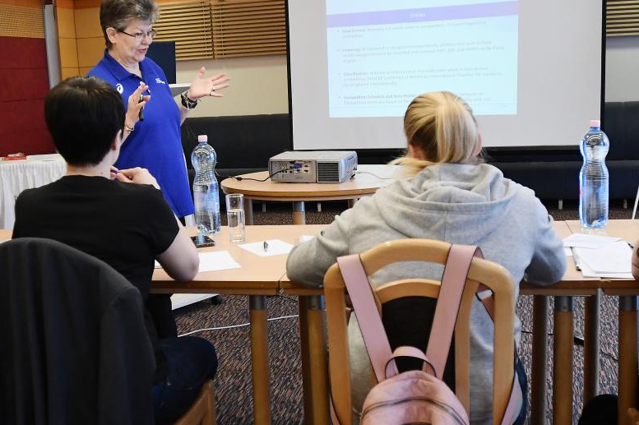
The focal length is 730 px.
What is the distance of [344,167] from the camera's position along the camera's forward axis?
3.47m

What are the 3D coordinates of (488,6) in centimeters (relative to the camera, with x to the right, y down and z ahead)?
(102, -125, 442)

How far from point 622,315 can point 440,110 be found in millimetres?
737

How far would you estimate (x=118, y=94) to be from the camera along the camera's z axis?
1.71 meters

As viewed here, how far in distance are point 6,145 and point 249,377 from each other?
16.3ft

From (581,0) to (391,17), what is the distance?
112 centimetres

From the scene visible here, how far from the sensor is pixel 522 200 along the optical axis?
5.05ft

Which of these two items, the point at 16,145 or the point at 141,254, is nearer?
the point at 141,254

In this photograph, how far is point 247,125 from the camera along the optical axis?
711cm

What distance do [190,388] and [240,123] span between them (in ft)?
18.1

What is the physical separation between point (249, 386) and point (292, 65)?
2.37m

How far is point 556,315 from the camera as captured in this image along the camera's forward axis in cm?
187

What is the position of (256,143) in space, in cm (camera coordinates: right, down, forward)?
(-61, -67, 709)

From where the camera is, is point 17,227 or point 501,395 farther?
point 17,227

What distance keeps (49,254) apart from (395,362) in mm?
685

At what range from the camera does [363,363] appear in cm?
152

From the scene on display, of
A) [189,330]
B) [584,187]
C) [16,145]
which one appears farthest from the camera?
[16,145]

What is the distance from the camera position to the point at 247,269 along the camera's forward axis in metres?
2.02

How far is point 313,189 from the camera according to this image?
10.8 ft

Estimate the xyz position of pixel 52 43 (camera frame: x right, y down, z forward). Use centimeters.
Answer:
(-286, -181, 774)

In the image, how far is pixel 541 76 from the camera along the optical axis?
440 cm

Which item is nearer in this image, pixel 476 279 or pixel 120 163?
pixel 476 279

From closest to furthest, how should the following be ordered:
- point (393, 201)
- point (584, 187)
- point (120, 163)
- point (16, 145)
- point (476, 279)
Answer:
point (476, 279)
point (393, 201)
point (584, 187)
point (120, 163)
point (16, 145)
